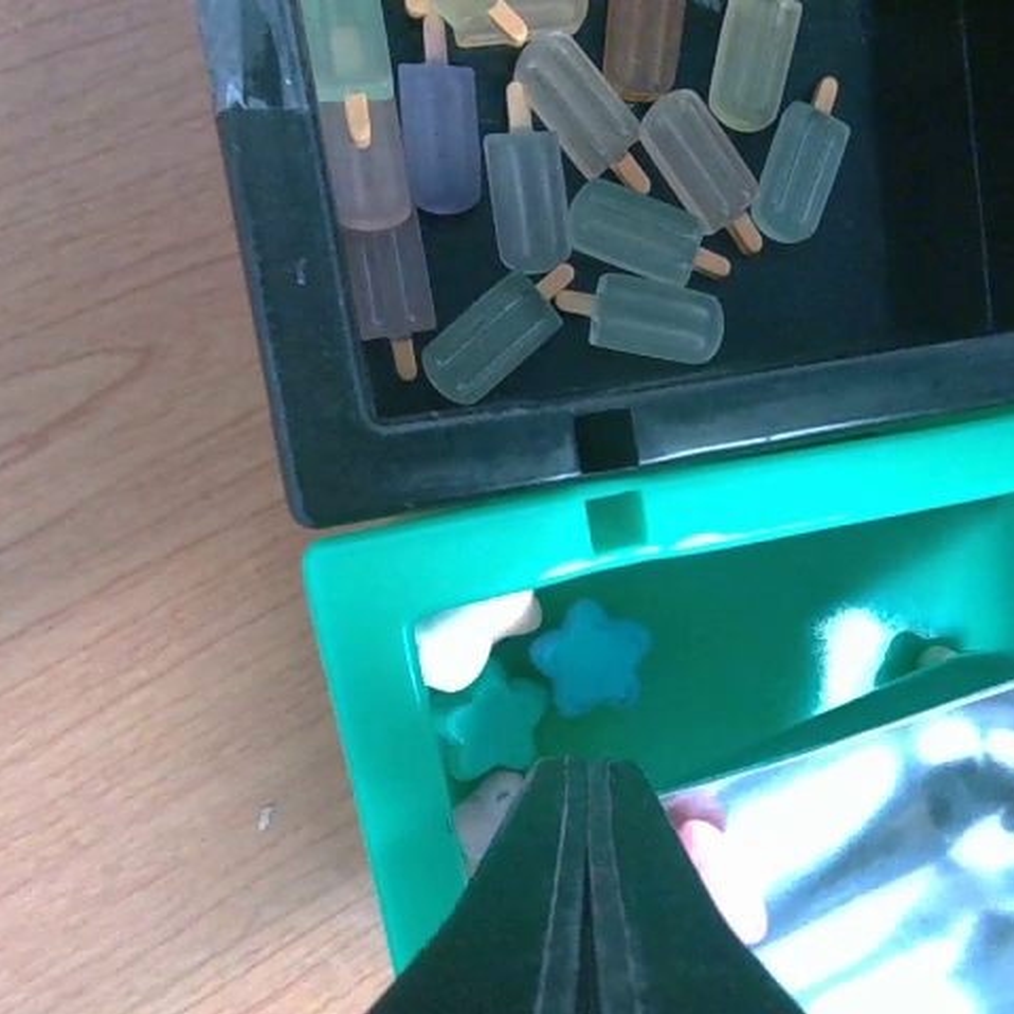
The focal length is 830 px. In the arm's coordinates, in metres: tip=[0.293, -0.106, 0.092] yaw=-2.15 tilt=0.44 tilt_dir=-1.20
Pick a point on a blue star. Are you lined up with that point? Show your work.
Blue star: pixel (593, 655)
Spot straight below the gripper: (497, 665)
Gap right in the picture ≈ 0.020 m
Gap up in the picture ≈ 0.001 m
Picture right, in the arm's axes = (cos(yaw), sin(yaw)) = (cos(-2.15), sin(-2.15)) = (-0.547, -0.837)
Picture up, in the arm's axes = (-sin(yaw), cos(yaw)) = (0.837, -0.547)
Move = gap right × picture right + gap up × picture up = 0.020 × (-0.547, -0.837) + 0.001 × (0.837, -0.547) = (-0.010, -0.017) m
Goal = tip + move = (0.293, -0.106) + (-0.010, -0.017) = (0.283, -0.123) m
Distance to move = √((-0.010)² + (-0.017)²) = 0.01972 m
Lined up (within 0.02 m)? 0.01972 < 0.02, so yes
